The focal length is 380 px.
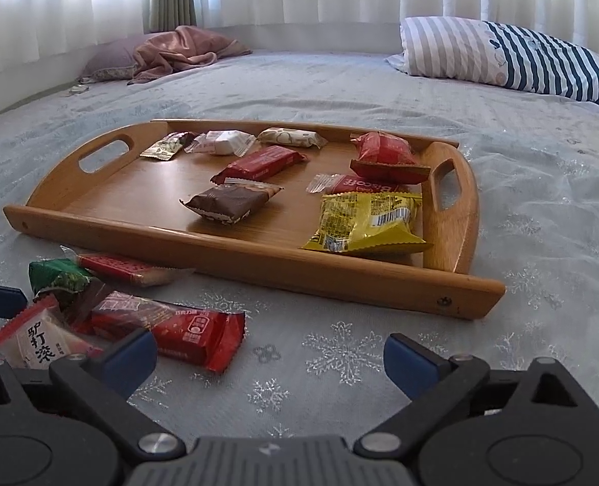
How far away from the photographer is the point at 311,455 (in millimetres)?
54

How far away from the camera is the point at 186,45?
4.048 ft

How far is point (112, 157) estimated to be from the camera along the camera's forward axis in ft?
1.25

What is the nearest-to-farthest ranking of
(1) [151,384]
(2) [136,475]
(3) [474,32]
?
1. (2) [136,475]
2. (1) [151,384]
3. (3) [474,32]

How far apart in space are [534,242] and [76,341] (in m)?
0.29

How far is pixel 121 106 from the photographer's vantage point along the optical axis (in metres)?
0.69

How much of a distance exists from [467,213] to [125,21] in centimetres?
158.0

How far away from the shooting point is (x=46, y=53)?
96.6 cm

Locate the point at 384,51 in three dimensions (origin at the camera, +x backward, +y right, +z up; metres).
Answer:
(-1.439, 0.367, 0.802)

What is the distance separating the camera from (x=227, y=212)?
0.792ft

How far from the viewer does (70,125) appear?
1.710ft

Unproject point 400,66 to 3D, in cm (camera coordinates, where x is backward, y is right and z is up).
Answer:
(-102.3, 30.7, 52.4)

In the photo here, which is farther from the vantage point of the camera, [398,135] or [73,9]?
[73,9]

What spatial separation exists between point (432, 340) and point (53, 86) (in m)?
1.45

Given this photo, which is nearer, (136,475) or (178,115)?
(136,475)

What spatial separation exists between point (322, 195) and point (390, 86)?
0.64m

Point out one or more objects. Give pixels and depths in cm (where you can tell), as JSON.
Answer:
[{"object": "long red packet", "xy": [174, 325], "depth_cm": 16.5}, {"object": "wooden tray", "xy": [455, 181]}, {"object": "red-and-clear pastry packet", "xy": [38, 338]}]

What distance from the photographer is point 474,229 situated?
0.681 ft
